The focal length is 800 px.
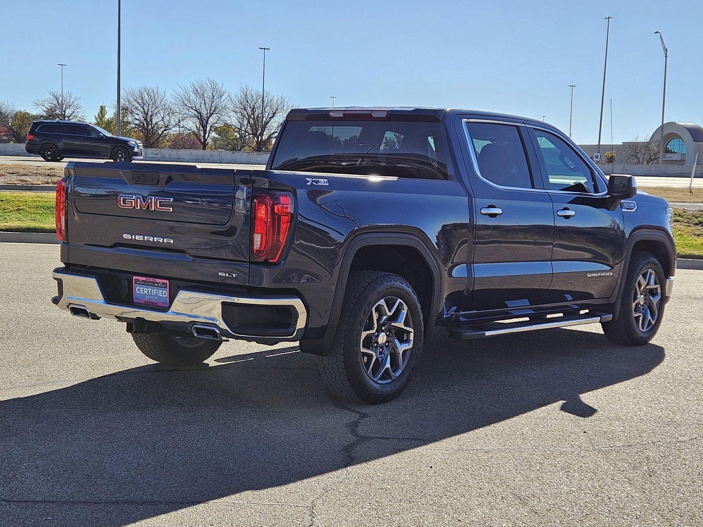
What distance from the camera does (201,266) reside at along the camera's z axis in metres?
4.62

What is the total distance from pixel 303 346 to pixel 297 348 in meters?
2.08

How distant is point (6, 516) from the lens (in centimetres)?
339

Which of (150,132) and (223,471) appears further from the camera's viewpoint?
(150,132)

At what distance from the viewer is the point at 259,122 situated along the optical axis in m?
72.2

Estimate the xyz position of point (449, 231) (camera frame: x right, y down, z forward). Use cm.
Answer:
(68, -22, 549)

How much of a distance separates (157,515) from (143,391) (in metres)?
2.04

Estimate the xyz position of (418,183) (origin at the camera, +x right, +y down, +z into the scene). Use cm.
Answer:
(45, -54, 533)

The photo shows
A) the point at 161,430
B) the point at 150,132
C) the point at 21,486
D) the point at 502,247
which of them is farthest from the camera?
the point at 150,132

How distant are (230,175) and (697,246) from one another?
46.0 ft

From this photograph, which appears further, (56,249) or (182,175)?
(56,249)

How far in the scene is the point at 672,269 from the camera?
25.7 feet

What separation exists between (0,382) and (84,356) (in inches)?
36.1

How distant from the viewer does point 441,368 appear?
6375 mm

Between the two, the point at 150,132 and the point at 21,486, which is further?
the point at 150,132

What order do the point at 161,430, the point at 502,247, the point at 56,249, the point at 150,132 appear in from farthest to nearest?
1. the point at 150,132
2. the point at 56,249
3. the point at 502,247
4. the point at 161,430

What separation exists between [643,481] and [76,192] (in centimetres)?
377

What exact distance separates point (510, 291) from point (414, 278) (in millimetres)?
886

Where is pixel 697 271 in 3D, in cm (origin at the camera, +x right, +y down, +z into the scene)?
(598, 14, 1377)

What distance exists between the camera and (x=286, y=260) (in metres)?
4.54

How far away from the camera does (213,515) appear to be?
346 cm

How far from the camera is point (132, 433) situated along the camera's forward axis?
4.50 m

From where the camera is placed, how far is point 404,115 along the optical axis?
5965 millimetres
